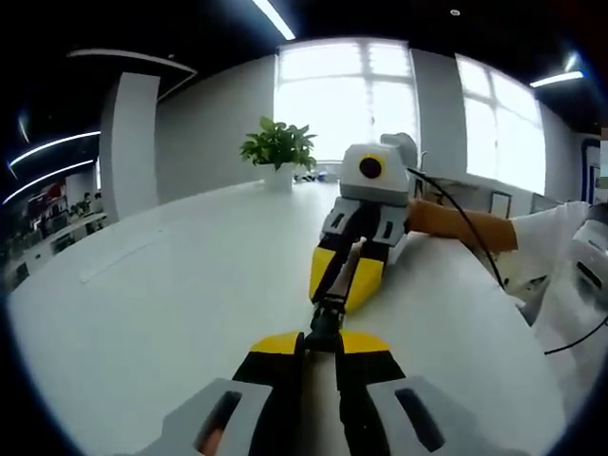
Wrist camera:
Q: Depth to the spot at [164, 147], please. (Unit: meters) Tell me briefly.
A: 2.54 m or so.
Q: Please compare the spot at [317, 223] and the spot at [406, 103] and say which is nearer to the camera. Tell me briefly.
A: The spot at [317, 223], it seems.
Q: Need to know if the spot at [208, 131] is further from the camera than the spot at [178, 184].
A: no
